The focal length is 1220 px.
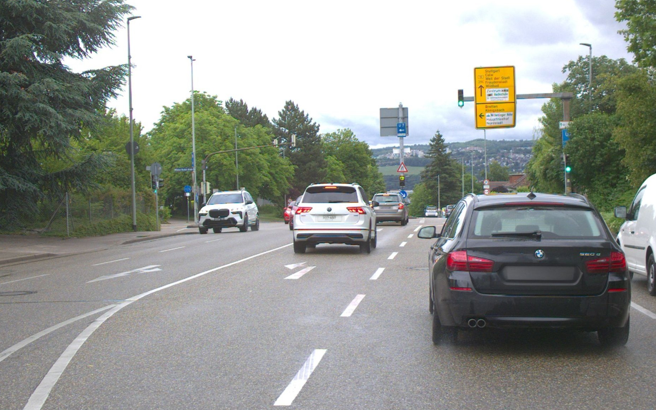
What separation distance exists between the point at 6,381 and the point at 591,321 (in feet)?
15.9

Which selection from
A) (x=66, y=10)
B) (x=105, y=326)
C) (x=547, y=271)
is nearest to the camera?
(x=547, y=271)

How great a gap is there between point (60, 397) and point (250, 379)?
1.53 m

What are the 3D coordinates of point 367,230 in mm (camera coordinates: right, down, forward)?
(890, 569, 27730)

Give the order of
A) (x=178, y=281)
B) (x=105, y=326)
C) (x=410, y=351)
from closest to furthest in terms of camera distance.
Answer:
(x=410, y=351) < (x=105, y=326) < (x=178, y=281)

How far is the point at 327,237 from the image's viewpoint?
91.1 ft

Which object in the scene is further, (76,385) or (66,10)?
(66,10)

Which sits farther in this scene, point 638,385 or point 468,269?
point 468,269

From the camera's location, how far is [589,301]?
10200 mm

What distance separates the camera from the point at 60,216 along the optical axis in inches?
1885

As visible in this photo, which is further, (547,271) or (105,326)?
(105,326)

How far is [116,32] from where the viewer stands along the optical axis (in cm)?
4456

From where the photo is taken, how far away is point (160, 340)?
40.4 feet

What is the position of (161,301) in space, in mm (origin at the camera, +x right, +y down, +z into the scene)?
(-2294, 1325, 16740)

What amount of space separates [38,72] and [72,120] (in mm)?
2292

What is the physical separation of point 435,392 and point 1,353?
450 centimetres

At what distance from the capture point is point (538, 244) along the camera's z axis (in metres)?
10.3

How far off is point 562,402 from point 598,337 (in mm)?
1537

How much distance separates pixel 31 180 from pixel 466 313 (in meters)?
33.5

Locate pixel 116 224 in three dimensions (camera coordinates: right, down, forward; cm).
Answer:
(-811, 74, 4660)

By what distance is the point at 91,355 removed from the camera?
36.7 feet

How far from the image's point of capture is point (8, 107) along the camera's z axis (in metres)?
40.1

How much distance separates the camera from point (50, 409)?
854 cm
